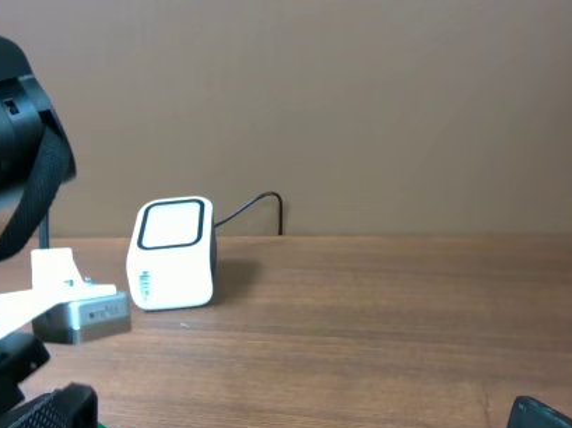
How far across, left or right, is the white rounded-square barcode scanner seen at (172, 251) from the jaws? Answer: Left: 4.9 inches.
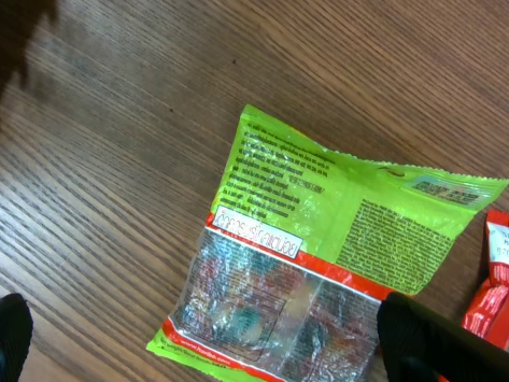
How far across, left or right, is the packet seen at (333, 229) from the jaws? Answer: Right: 2.7 inches.
